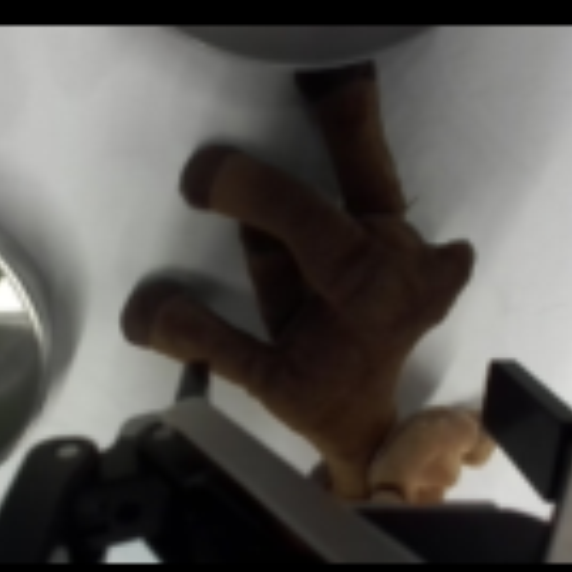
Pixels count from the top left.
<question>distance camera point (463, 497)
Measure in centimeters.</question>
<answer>32.0</answer>
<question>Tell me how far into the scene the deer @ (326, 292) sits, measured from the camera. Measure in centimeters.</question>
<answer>20.3</answer>
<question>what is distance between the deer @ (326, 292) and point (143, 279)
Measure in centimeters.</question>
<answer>9.9</answer>
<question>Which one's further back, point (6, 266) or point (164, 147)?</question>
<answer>point (164, 147)</answer>
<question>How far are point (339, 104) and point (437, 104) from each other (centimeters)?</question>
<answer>5.8</answer>
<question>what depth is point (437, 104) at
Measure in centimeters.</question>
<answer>25.0</answer>
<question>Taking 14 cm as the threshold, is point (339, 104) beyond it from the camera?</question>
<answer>Yes</answer>
